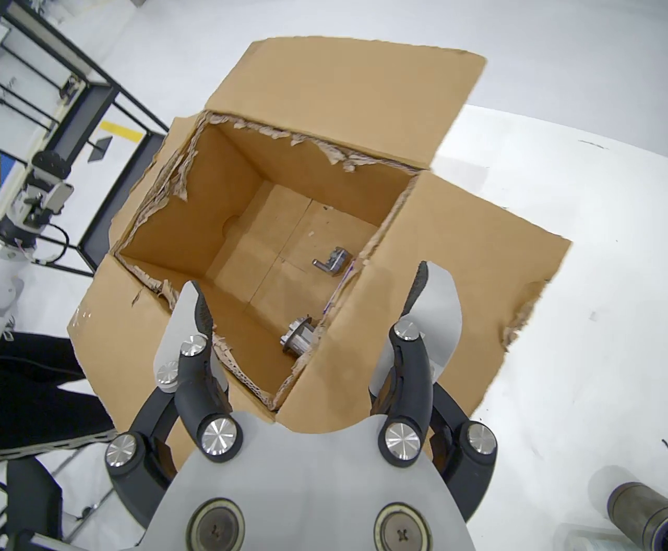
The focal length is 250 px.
Query: Distance of the spot at x=142, y=224 relative to the spot at x=292, y=277 (inches)?
Result: The 3D distance between the spot at x=292, y=277 and the spot at x=142, y=224 comes to 9 inches.
Query: Please compare the spot at x=440, y=72 and the spot at x=173, y=63 and say which is nearer to the camera.
Result: Between the spot at x=440, y=72 and the spot at x=173, y=63, the one that comes first in depth is the spot at x=440, y=72.
Query: what is distance of the spot at x=142, y=224 to the camera
[inches]
Result: The distance between the lens and the spot at x=142, y=224 is 13 inches.
Query: When you look at this picture and think about how far things are from the camera, which would you say is nearer, the spot at x=90, y=154 or the spot at x=270, y=255?
Result: In this photo, of the spot at x=90, y=154 and the spot at x=270, y=255, the one closer to the camera is the spot at x=270, y=255.
Query: Which is at less depth: the spot at x=349, y=370 or the spot at x=292, y=277?
Result: Weighing the spot at x=349, y=370 against the spot at x=292, y=277 for camera distance, the nearer is the spot at x=349, y=370.
Query: I'm wondering how far the spot at x=173, y=63 is from the spot at x=440, y=72. [inches]
Result: A string stretched from the spot at x=440, y=72 to the spot at x=173, y=63 would measure 114 inches.
Query: Distance between the spot at x=90, y=154 and the spot at x=349, y=370 please
[inches]
Result: Measured point to point, the spot at x=90, y=154 and the spot at x=349, y=370 are 119 inches apart.
